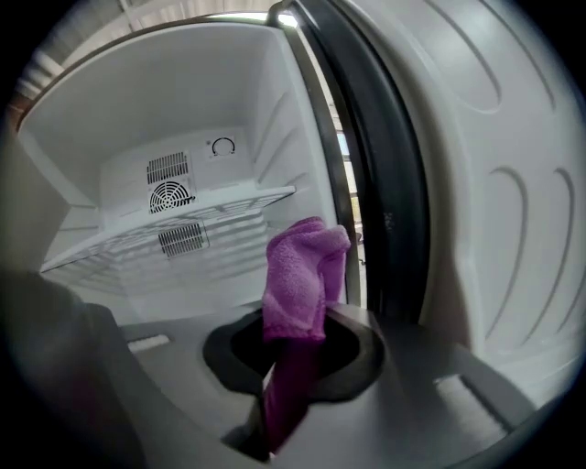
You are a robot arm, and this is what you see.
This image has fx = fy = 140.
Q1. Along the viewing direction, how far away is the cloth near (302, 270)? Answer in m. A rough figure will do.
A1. That's 0.09 m.

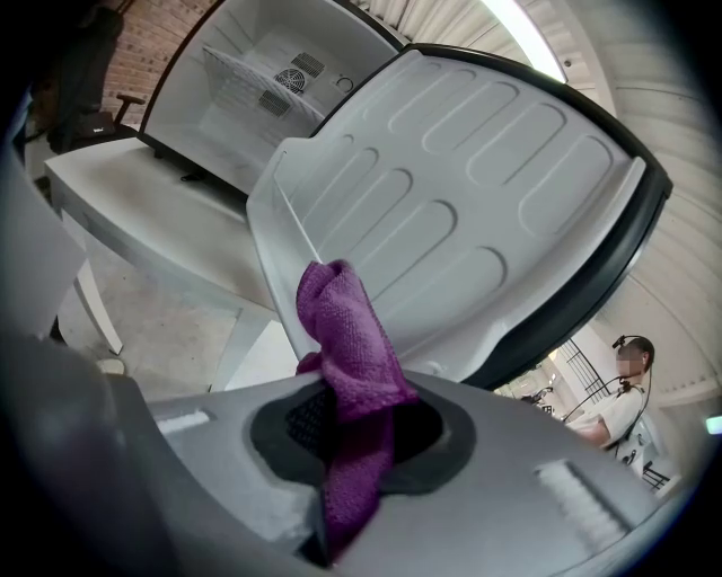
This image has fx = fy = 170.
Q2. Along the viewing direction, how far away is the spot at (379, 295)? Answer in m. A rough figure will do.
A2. That's 0.16 m.

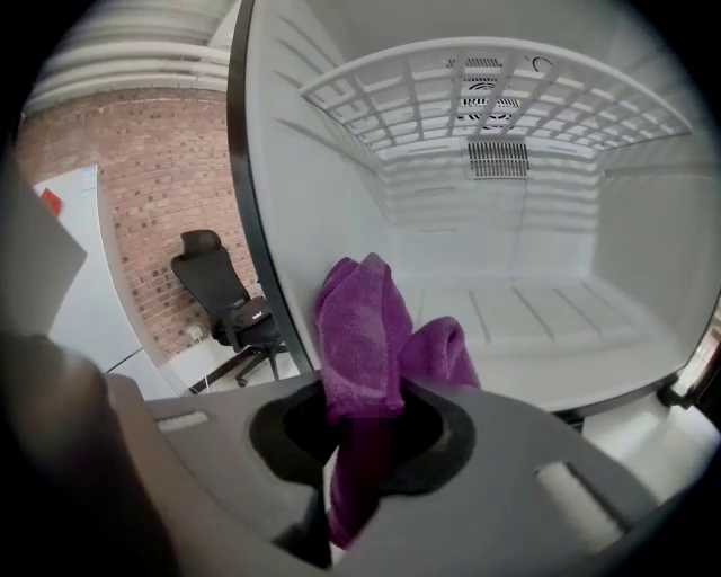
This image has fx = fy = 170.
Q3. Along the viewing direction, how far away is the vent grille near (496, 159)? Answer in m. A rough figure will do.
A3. That's 0.17 m.

